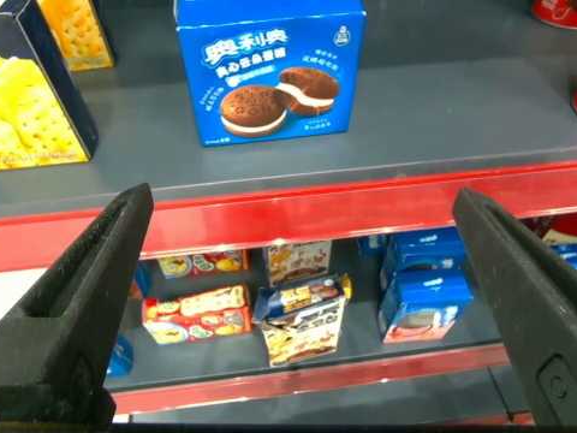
> Check if the blue cookie box at x=269, y=70 is closer to camera than point x=128, y=205. Reply YES or NO.
NO
> I'm trying to tell which is farther from the camera, point x=194, y=290 or point x=219, y=110.
Point x=194, y=290
> Which of point x=245, y=166 and point x=236, y=316 is at the greater distance from the camera?
Point x=236, y=316
> How far are point x=236, y=316 and the blue cookie box at x=269, y=70 from each other?
About 406 mm
> What's the camera's distance to point x=79, y=147?
About 261 mm
> What is the direct line distance between point x=194, y=290 and point x=128, y=205?
About 564 mm
